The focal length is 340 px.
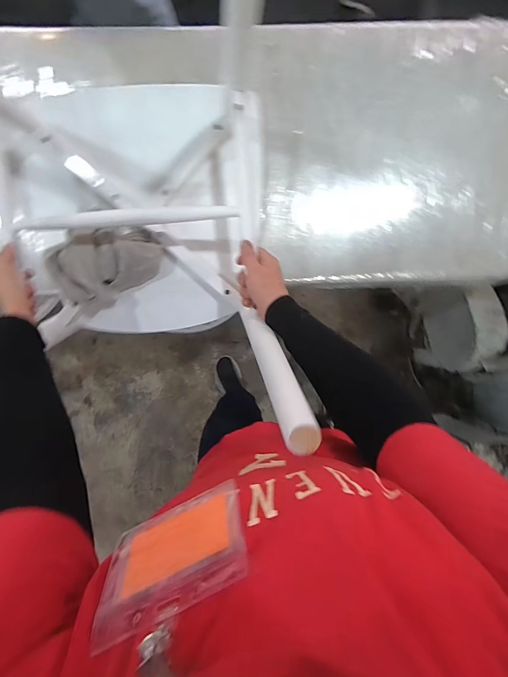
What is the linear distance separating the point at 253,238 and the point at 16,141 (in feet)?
1.505

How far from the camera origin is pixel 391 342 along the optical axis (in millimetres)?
1403

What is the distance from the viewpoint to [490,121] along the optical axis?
2.254 ft

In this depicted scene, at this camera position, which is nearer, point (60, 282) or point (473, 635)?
point (473, 635)

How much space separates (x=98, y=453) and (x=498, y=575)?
1536mm

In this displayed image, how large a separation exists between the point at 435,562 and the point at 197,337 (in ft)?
4.028

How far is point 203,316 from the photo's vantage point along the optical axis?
2.226 feet

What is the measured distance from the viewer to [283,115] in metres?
0.687

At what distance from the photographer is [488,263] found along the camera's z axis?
0.744m

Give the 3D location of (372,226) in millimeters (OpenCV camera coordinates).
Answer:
(244, -231, 705)

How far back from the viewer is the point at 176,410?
4.632 ft

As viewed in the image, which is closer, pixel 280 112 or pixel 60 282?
pixel 60 282

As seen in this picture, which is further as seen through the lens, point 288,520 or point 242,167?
point 242,167

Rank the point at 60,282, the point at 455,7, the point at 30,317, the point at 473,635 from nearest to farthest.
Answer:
1. the point at 473,635
2. the point at 30,317
3. the point at 60,282
4. the point at 455,7

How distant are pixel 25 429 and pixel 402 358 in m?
1.315

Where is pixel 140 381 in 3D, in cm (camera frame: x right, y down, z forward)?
(-45.9, 17.3, 138.5)

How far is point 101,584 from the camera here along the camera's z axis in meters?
0.238

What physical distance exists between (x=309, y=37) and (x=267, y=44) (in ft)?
0.285

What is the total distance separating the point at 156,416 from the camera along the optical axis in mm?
1415

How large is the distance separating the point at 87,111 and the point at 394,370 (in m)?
1.291

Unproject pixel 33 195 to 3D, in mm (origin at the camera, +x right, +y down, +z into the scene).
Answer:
(-420, -272, 654)

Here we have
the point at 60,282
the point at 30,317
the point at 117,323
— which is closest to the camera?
the point at 30,317

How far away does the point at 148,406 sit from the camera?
140.7 centimetres
